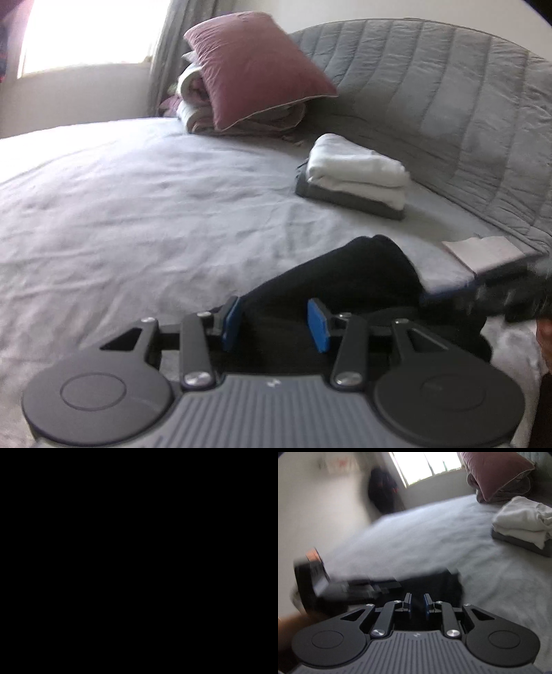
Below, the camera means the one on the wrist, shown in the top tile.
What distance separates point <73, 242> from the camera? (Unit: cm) 20.4 centimetres.
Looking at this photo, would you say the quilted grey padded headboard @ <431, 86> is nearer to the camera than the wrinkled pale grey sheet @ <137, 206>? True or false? False.
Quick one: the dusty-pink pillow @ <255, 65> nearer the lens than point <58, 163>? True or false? False.
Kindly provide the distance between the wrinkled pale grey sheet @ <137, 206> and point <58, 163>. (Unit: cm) 35.8 centimetres.
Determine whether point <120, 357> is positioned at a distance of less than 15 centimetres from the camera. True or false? True.
